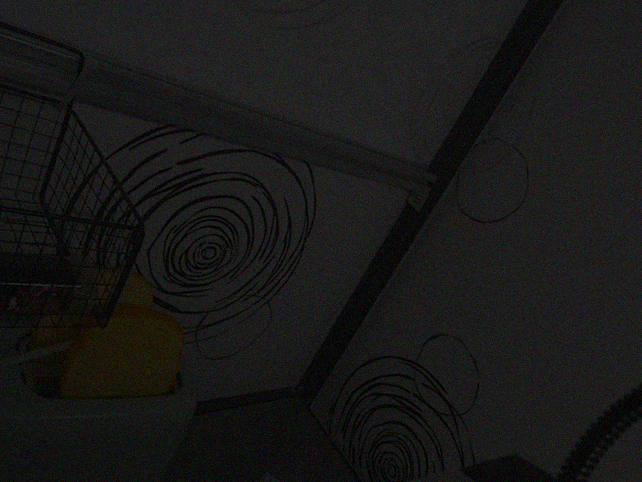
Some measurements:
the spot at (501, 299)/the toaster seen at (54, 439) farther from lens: the spot at (501, 299)
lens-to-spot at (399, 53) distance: 68.5 centimeters
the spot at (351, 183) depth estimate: 78.0 centimeters
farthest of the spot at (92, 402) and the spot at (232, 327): the spot at (232, 327)
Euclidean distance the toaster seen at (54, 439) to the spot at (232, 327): 32.3 centimeters
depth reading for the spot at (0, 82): 45.7 centimeters
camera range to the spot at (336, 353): 96.3 centimeters
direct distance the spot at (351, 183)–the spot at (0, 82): 42.9 centimeters
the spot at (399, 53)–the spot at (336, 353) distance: 48.7 centimeters
